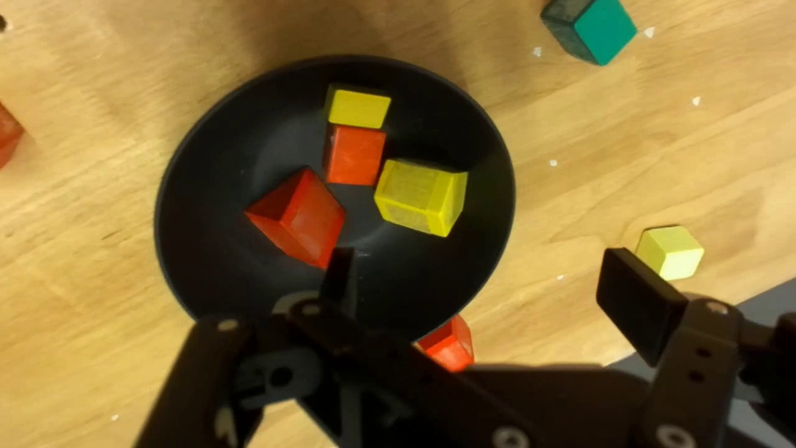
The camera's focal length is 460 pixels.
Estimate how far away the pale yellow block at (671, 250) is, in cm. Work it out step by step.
True span ~ 5.0 cm
Opposite edges: (646, 229), (695, 271)
Apparent span = sqrt((695 - 646)**2 + (271 - 229)**2) = 65 px
Depth = focal length * true span / apparent span = 460 * 5.0 / 65 = 35.4 cm
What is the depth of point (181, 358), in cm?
9.5
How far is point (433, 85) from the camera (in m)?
0.20
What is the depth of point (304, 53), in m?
0.23
